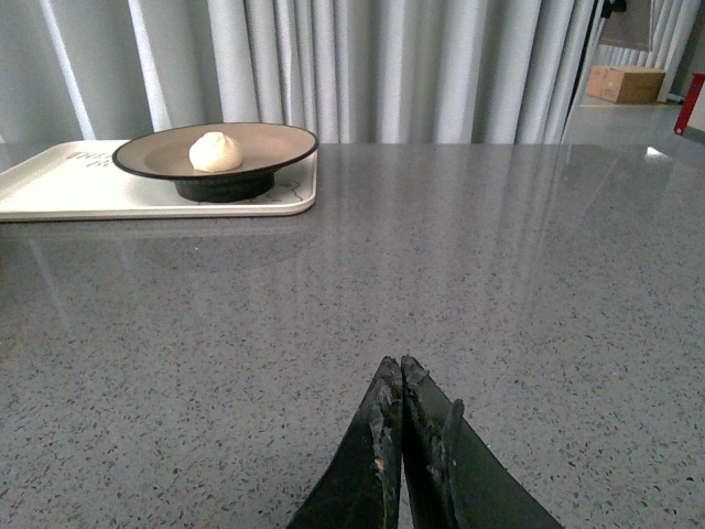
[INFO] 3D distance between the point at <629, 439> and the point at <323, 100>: 24.1 inches
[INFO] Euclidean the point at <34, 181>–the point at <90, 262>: 10.5 inches
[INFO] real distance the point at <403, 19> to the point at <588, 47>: 11.3 inches
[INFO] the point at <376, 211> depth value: 18.8 inches
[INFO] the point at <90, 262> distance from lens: 14.9 inches
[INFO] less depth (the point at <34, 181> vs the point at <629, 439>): The point at <629, 439>
